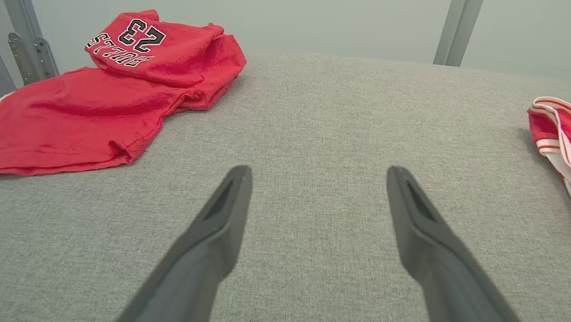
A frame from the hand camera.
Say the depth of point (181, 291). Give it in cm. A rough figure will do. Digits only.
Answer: 7
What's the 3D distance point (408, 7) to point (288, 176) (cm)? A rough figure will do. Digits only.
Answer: 57
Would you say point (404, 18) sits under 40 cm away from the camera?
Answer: Nope
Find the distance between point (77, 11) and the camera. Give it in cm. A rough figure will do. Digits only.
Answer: 74
